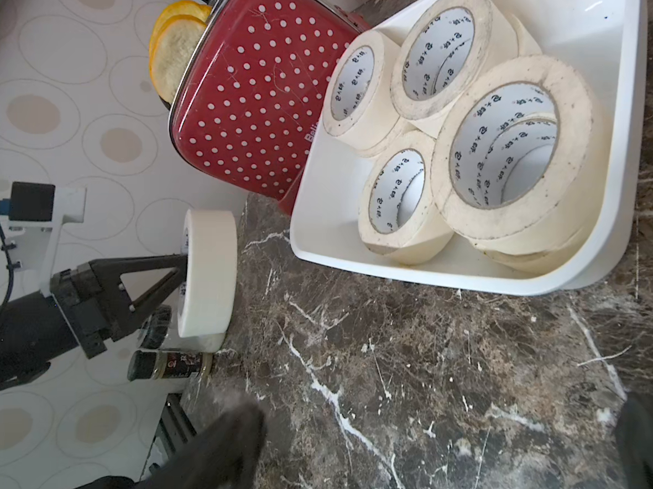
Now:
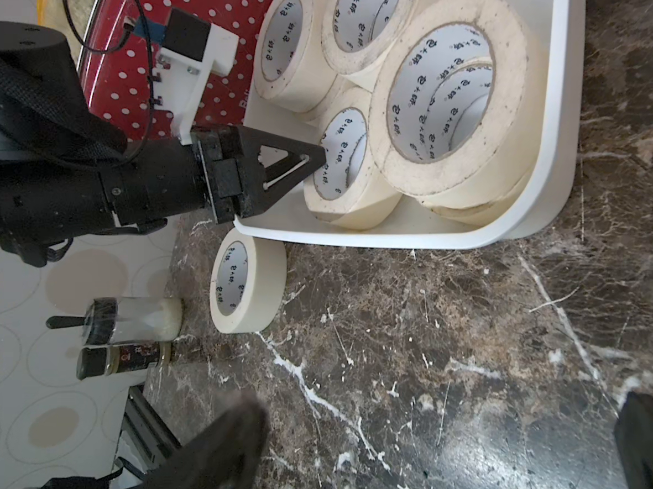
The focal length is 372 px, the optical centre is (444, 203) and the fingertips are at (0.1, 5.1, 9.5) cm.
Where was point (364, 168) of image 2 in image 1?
[420, 207]
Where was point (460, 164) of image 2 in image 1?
[520, 214]
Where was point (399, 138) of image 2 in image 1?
[459, 183]
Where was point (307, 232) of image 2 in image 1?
[357, 261]
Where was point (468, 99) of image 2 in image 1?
[524, 149]
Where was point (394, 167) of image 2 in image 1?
[454, 210]
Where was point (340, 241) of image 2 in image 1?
[387, 273]
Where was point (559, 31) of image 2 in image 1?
[624, 99]
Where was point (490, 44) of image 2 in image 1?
[555, 104]
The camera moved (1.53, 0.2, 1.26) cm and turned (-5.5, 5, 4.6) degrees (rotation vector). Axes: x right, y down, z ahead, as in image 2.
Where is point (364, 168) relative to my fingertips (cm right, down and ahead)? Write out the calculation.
Match in image 1: (420, 207)
Lens distortion: small
With the camera's turn undone = (420, 207) rotated by (5.5, -5, -4.6) degrees = (386, 174)
Disparity in x = 386 - 364 = 22 px
Pixels from centre = 386 - 444 = -58 px
Depth = (focal length · move right - pixels from centre · move ahead) / disparity = (372 · 1.53 - (-58) · 1.26) / 22 = (569.16 - (-73.08)) / 22 = 642.24 / 22 = 29.2 cm
Right of the camera = (x - centre x) · depth / focal length = (364 - 444) · 29.2 / 372 = -6.3 cm
Down from the camera = (y - centre y) · depth / focal length = (168 - 203) · 29.2 / 372 = -2.7 cm
Offset = (right, down, depth) - fingertips = (-6.3, -2.7, 29.2) - (0.1, 5.1, 9.5) = (-6.4, -7.8, 19.7) cm
Between the fingers? no
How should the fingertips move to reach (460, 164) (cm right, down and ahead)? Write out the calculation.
Match in image 1: (520, 214)
Lens distortion: small
With the camera's turn undone = (520, 214) rotated by (5.5, -5, -4.6) degrees = (486, 174)
Disparity in x = 486 - 460 = 26 px
Pixels from centre = 486 - 444 = 42 px
Depth = (focal length · move right - pixels from centre · move ahead) / disparity = (372 · 1.53 - 42 · 1.26) / 26 = (569.16 - 52.92) / 26 = 516.24 / 26 = 19.9 cm
Right of the camera ≈ 0.8 cm
Down from the camera ≈ -1.9 cm
Offset = (right, down, depth) - fingertips = (0.8, -1.9, 19.9) - (0.1, 5.1, 9.5) = (0.7, -7.0, 10.4) cm
Between the fingers? no
